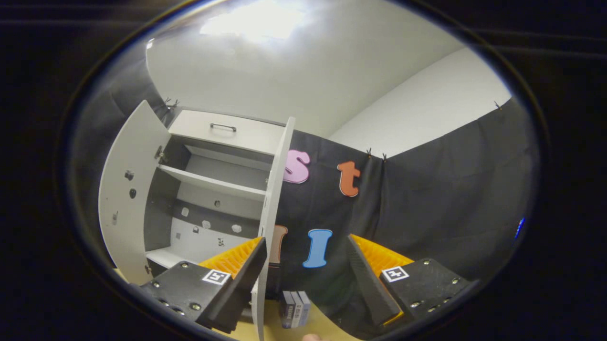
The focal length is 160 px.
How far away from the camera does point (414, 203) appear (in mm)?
755

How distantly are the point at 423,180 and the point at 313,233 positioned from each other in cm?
79.3

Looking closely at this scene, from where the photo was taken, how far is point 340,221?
0.878 m

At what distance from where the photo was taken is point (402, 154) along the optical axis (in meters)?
0.998

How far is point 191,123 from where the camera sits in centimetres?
50.8

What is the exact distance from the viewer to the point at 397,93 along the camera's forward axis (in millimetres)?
1411

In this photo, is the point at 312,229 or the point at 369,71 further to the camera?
the point at 369,71

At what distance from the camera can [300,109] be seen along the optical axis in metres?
2.231

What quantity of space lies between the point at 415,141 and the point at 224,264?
1389mm

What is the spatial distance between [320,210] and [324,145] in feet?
1.676

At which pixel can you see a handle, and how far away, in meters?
(223, 127), 0.547 meters

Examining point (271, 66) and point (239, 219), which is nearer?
point (239, 219)

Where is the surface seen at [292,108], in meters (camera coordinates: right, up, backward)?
(-0.175, 1.107, -2.208)

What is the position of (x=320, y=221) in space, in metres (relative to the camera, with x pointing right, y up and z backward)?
(0.102, -0.335, -0.847)

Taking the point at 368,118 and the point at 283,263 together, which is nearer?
the point at 283,263

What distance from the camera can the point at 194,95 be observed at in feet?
5.906

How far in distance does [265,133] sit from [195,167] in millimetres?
472

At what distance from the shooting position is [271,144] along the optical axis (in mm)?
582
